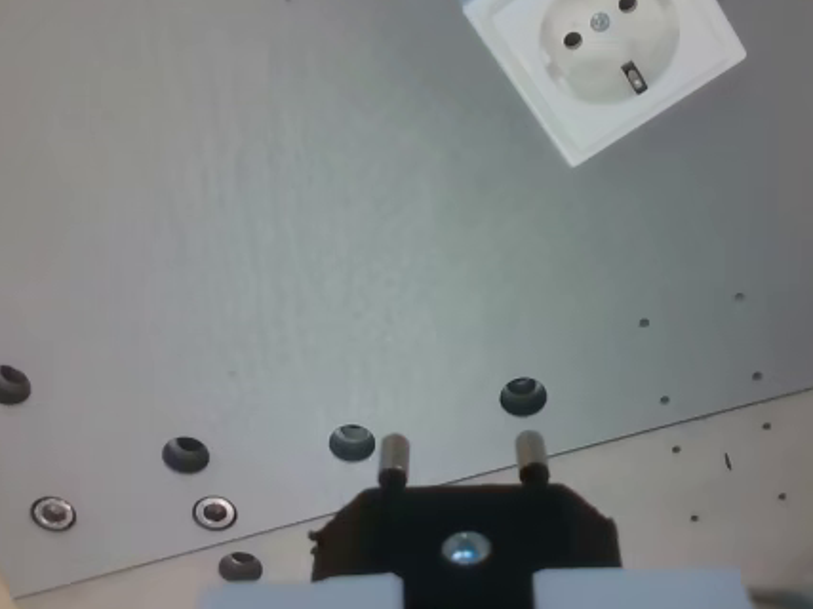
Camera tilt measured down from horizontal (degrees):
63 deg
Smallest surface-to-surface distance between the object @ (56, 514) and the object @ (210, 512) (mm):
46 mm
